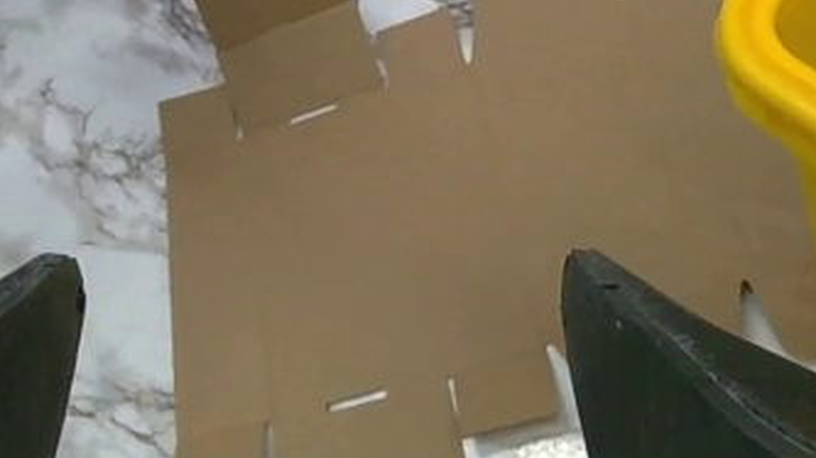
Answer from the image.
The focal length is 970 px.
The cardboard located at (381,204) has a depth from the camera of 51.8cm.
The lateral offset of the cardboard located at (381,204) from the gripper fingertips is 2.1cm right.
